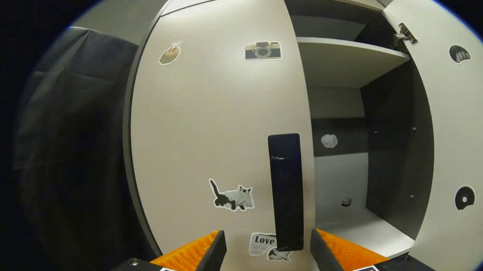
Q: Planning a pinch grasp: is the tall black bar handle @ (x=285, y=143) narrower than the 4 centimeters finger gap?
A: yes
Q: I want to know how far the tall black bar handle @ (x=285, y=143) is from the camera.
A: 15.5 centimeters
